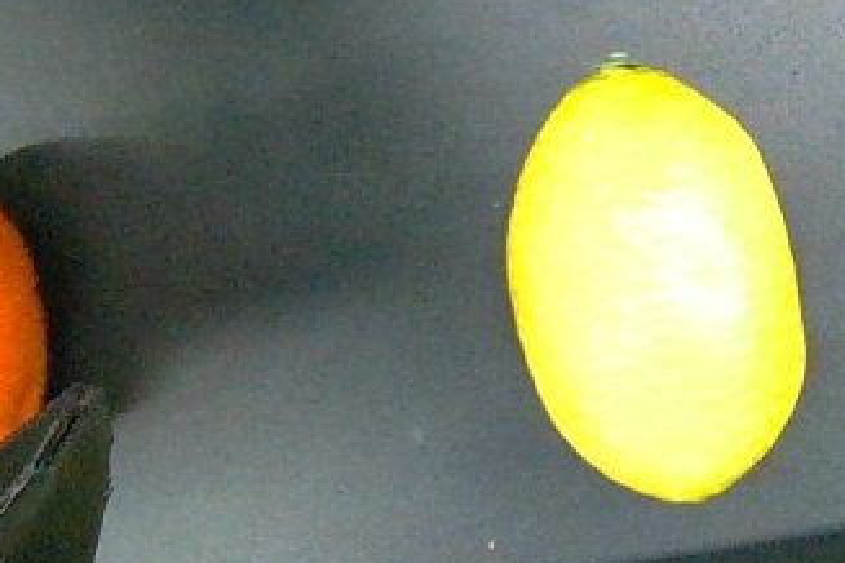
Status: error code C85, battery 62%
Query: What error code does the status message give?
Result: Error code C85
Query: Along the tool's pointing axis, how far past the tip is the lemon @ (660,280) (millimetres)?
Result: 71 millimeters
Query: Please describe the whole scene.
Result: A bright yellow lemon rests on a dark grey surface on the right side of the view. At the left edge, part of a rounded orange object is visible, with a dark shadow beside it. A dark, pointed gripper finger reaches in from the lower left corner.
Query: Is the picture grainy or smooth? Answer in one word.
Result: Grainy
Query: L/R offset to the lemon @ (660,280) from the tips (millimetres)?
Result: 31 millimeters right
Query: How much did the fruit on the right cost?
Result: I can't tell its price from a photo.
